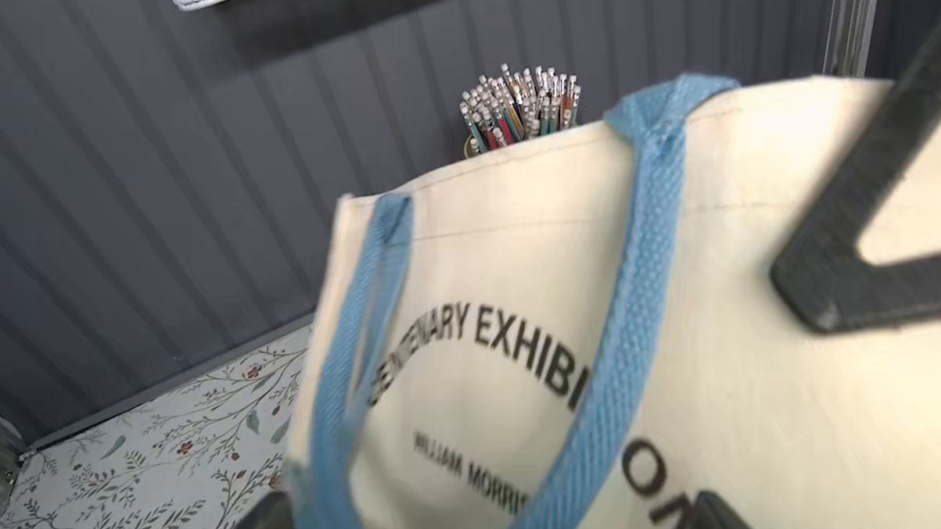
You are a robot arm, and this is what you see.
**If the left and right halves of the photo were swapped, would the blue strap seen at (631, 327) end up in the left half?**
yes

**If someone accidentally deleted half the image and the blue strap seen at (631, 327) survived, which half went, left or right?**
left

